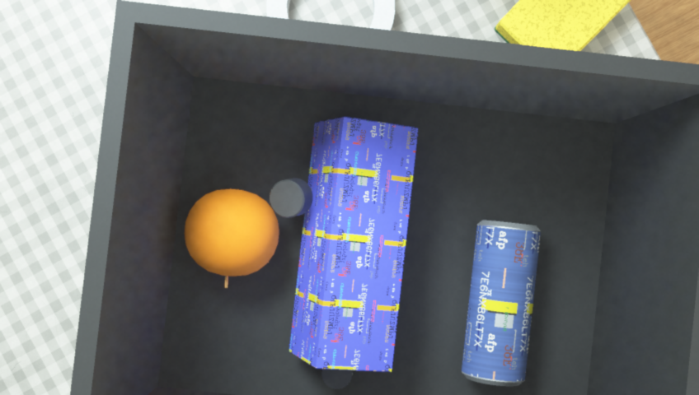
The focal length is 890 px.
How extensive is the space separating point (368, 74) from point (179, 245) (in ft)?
0.787

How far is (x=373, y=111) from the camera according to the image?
2.577ft

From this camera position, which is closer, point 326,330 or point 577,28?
point 326,330

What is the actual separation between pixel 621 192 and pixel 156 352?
0.414m

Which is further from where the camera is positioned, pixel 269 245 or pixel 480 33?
pixel 480 33

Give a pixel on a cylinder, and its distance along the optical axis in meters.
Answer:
[291, 197], 0.730 meters

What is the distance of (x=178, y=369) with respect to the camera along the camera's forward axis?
78.0cm

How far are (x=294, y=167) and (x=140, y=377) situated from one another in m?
0.220

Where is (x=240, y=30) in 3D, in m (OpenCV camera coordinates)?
(-0.070, -0.107, 0.569)

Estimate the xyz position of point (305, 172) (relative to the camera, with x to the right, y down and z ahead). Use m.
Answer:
(-0.039, -0.022, 0.784)

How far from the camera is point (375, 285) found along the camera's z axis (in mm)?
706

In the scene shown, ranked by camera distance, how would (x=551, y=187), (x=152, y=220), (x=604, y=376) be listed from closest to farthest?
1. (x=152, y=220)
2. (x=604, y=376)
3. (x=551, y=187)

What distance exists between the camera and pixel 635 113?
2.346 ft

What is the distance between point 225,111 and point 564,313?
34.7cm

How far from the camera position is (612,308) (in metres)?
0.736

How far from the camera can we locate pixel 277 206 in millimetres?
735

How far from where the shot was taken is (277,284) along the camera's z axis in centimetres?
78.2

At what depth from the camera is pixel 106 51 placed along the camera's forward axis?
0.789 m
